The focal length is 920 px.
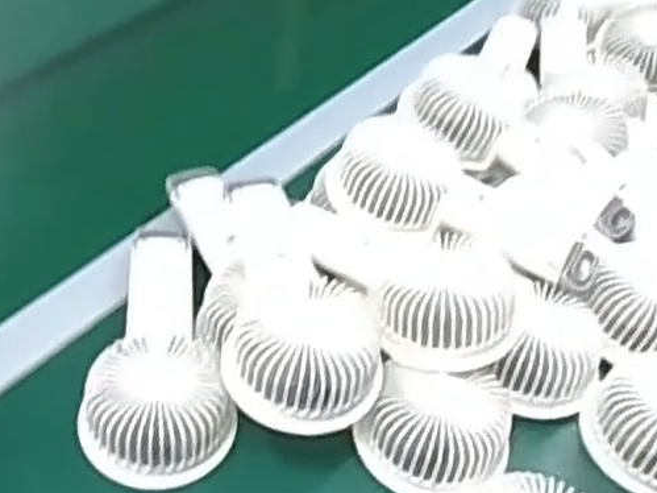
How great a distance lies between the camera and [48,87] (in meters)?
0.79

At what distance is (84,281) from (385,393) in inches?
8.51

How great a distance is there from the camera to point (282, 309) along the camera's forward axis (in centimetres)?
50.9

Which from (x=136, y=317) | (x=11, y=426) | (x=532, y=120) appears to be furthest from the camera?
(x=532, y=120)

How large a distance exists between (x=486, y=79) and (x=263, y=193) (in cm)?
20.9

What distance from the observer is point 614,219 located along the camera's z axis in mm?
657

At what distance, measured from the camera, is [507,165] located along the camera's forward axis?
663 millimetres

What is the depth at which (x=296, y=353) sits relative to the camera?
0.49 meters

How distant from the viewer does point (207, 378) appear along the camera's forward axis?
0.52 m

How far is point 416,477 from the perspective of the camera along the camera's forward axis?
0.51m

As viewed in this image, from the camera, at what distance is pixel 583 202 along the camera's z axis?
644 mm

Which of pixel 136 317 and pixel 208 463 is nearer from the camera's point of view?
pixel 208 463

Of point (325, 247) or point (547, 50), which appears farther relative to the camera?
point (547, 50)

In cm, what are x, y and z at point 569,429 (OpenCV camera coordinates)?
(14.4, 11.0, 56.4)

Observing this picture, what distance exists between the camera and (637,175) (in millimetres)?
678

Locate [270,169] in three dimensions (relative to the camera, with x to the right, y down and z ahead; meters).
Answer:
(-0.046, -0.061, 0.725)

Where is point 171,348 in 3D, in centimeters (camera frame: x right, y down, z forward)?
(-9.1, 5.9, 52.6)

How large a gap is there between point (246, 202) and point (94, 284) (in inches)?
4.59

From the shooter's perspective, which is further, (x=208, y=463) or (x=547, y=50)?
(x=547, y=50)

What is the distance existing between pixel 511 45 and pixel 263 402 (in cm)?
47.2

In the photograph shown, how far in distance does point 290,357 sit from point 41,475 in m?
0.15

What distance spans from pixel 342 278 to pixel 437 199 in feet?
0.28

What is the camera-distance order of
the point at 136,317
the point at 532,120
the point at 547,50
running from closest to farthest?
the point at 136,317
the point at 532,120
the point at 547,50
